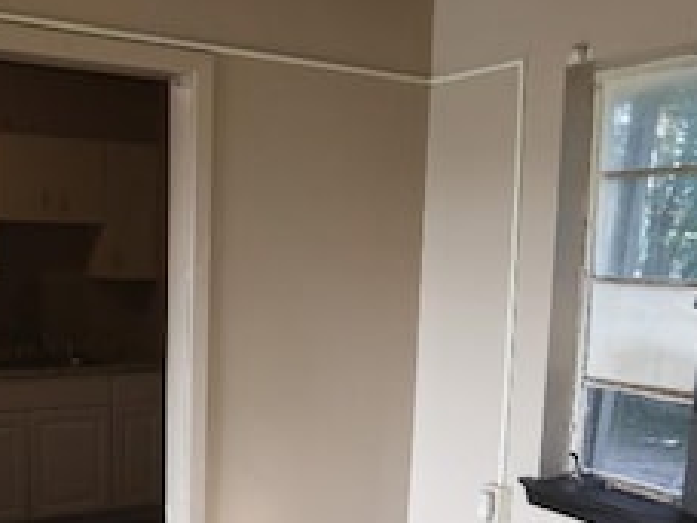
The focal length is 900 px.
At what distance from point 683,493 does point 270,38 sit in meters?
1.81

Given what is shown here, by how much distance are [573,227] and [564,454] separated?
0.69 m

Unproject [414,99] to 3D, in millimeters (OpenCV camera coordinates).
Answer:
(211, -540, 3225)

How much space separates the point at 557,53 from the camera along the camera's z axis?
285 cm

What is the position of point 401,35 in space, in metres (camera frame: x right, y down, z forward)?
(0.16, -0.75, 3.20)

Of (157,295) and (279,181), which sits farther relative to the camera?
(157,295)

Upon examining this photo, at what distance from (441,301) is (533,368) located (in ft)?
1.51

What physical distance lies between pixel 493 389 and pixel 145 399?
2321 mm

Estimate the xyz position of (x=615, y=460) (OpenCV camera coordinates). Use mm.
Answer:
(790, 605, 2726)

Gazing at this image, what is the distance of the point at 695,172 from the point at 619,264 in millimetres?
326

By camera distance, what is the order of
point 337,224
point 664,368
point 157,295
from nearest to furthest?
point 664,368, point 337,224, point 157,295

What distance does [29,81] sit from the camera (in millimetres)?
4742

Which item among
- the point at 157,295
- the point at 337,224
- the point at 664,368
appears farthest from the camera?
the point at 157,295

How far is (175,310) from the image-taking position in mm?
2790

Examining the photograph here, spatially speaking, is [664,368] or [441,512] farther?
[441,512]

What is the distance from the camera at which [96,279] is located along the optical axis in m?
5.06

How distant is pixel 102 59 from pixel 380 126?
991 mm

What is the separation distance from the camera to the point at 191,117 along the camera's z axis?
2.73 meters

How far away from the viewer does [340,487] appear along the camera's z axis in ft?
10.1

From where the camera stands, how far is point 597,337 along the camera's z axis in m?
2.77

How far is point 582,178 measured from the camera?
2831mm

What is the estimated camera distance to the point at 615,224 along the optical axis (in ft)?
9.04

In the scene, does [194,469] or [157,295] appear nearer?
[194,469]
